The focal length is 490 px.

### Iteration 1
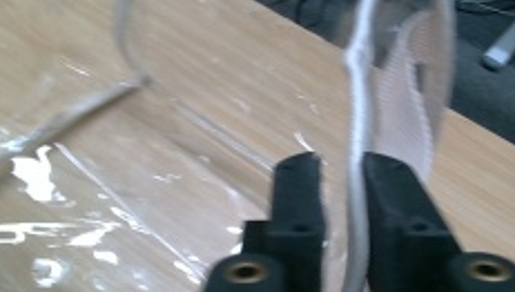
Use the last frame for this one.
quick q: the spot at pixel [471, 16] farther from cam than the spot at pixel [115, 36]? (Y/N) Y
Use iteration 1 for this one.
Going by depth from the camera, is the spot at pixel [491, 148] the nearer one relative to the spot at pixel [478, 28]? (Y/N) Y

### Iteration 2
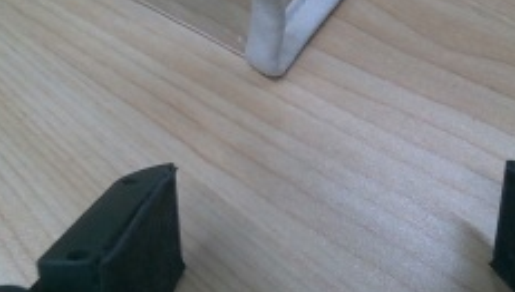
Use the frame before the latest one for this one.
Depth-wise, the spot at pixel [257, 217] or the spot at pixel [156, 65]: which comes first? the spot at pixel [257, 217]
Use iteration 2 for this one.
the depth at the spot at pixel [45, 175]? ~12.3 cm
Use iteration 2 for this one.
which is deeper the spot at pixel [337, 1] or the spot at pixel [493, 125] the spot at pixel [337, 1]
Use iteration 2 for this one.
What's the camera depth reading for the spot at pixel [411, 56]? ~13.4 cm
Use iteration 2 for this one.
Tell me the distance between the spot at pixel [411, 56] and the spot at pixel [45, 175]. ~10.1 cm
